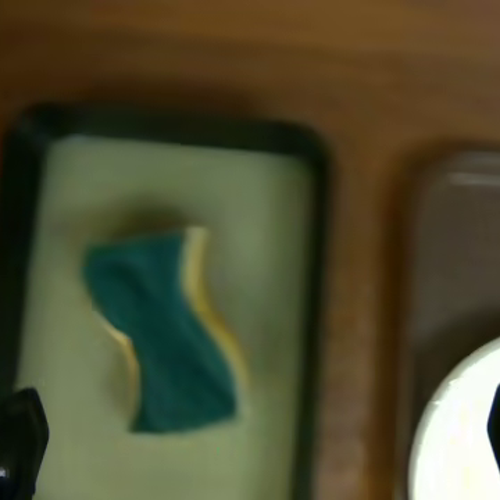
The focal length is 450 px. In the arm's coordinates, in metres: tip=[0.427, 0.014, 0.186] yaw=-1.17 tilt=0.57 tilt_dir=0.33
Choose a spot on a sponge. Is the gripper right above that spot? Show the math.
Sponge: at (165, 334)
Spot straight below the gripper: (255, 338)
Offset right in the picture ~ -0.050 m
Offset up in the picture ~ 0.004 m
Picture right, in the arm's axes = (cos(yaw), sin(yaw)) = (cos(-1.17), sin(-1.17)) = (0.390, -0.921)
Picture up, in the arm's axes = (-sin(yaw), cos(yaw)) = (0.921, 0.390)
Move = offset right * picture right + offset up * picture up = -0.050 * (0.390, -0.921) + 0.004 * (0.921, 0.390) = (-0.016, 0.048) m
Goal = tip + move = (0.427, 0.014) + (-0.016, 0.048) = (0.411, 0.062) m
Length of the move = sqrt((-0.016)**2 + 0.048**2) = 0.051 m
Lined up (within 0.02 m)? 0.051 >= 0.02, so no
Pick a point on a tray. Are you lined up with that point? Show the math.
Tray: at (478, 250)
Spot straight below the gripper: (255, 338)
Offset right in the picture ~ 0.148 m
Offset up in the picture ~ 0.058 m
Picture right, in the arm's axes = (cos(yaw), sin(yaw)) = (cos(-1.17), sin(-1.17)) = (0.390, -0.921)
Picture up, in the arm's axes = (-sin(yaw), cos(yaw)) = (0.921, 0.390)
Move = offset right * picture right + offset up * picture up = 0.148 * (0.390, -0.921) + 0.058 * (0.921, 0.390) = (0.111, -0.114) m
Goal = tip + move = (0.427, 0.014) + (0.111, -0.114) = (0.538, -0.100) m
Length of the move = sqrt(0.111**2 + (-0.114)**2) = 0.159 m
Lined up (within 0.02 m)? 0.159 >= 0.02, so no
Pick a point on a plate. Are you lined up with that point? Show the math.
Plate: at (465, 442)
Spot straight below the gripper: (255, 338)
Offset right in the picture ~ 0.137 m
Offset up in the picture ~ -0.067 m
Picture right, in the arm's axes = (cos(yaw), sin(yaw)) = (cos(-1.17), sin(-1.17)) = (0.390, -0.921)
Picture up, in the arm's axes = (-sin(yaw), cos(yaw)) = (0.921, 0.390)
Move = offset right * picture right + offset up * picture up = 0.137 * (0.390, -0.921) + (-0.067) * (0.921, 0.390) = (-0.008, -0.152) m
Goal = tip + move = (0.427, 0.014) + (-0.008, -0.152) = (0.419, -0.138) m
Length of the move = sqrt((-0.008)**2 + (-0.152)**2) = 0.152 m
Lined up (within 0.02 m)? 0.152 >= 0.02, so no
